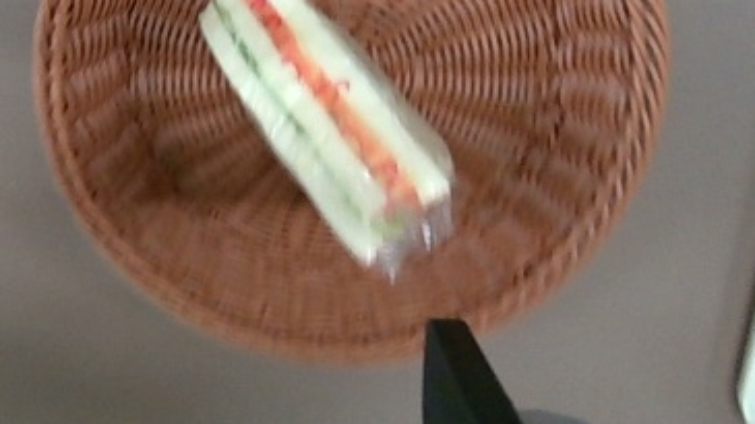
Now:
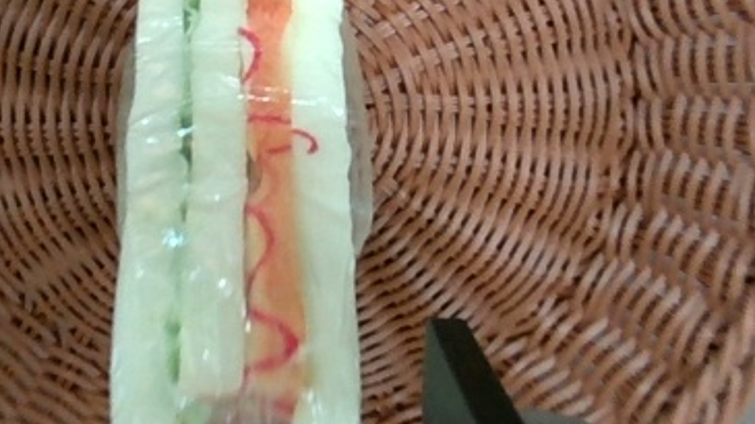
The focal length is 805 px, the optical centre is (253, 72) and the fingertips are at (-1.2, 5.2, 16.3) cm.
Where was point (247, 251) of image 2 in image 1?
[352, 148]
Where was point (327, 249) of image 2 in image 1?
[382, 121]
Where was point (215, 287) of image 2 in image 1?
[349, 172]
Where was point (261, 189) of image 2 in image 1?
[340, 119]
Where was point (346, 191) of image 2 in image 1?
[373, 91]
